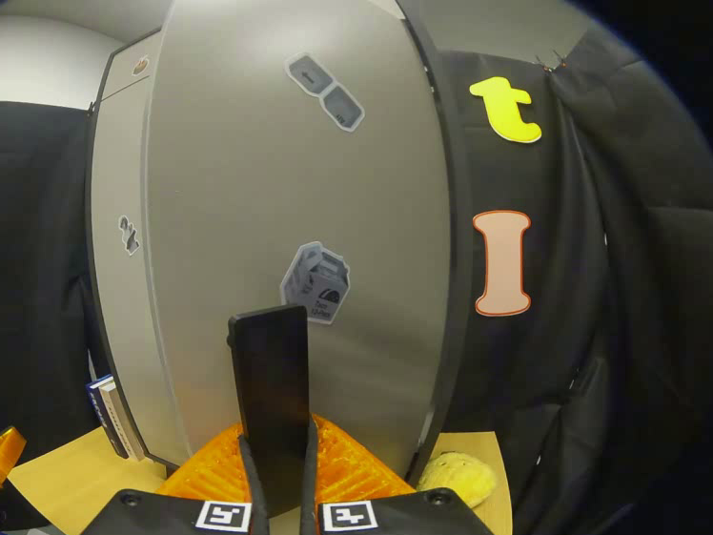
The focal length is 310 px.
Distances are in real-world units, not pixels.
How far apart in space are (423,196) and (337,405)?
0.141 meters

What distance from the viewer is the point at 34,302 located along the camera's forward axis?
53.9cm

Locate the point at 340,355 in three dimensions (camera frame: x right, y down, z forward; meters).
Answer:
(-0.007, 0.054, 0.160)

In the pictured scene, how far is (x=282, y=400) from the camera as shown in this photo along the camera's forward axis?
4.61 inches

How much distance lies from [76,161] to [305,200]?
1.093 meters

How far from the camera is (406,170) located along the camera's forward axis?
0.164 metres

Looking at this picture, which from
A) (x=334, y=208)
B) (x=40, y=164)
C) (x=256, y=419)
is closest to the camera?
(x=256, y=419)

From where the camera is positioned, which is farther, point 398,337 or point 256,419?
point 398,337

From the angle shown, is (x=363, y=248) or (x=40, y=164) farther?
(x=40, y=164)

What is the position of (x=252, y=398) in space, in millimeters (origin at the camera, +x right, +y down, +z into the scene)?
(-40, 60, 107)

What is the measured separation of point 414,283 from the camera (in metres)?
0.166

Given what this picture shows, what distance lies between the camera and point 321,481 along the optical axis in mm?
81

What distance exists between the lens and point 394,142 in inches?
6.37

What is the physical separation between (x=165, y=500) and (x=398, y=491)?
7.3 cm

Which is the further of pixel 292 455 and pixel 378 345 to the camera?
pixel 378 345

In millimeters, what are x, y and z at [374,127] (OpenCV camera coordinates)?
(14, -90, 159)

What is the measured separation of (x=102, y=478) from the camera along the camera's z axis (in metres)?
0.272

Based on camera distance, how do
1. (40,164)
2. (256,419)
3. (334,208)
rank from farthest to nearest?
1. (40,164)
2. (334,208)
3. (256,419)

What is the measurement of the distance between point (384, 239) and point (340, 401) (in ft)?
0.341

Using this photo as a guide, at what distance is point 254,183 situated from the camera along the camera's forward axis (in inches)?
5.83

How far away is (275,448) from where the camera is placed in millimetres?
112

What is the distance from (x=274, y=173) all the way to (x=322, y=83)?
7.7 centimetres

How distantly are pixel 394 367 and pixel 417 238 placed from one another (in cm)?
8.1
